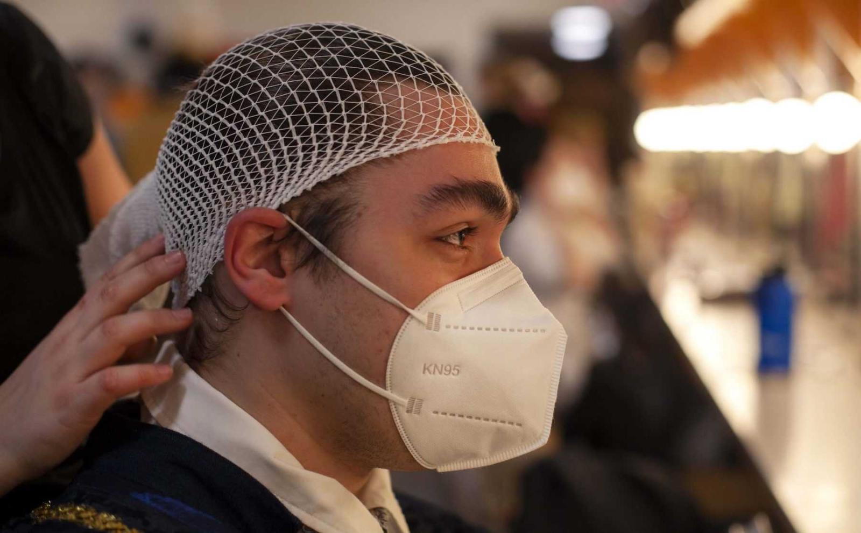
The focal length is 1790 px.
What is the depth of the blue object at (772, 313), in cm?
174.5
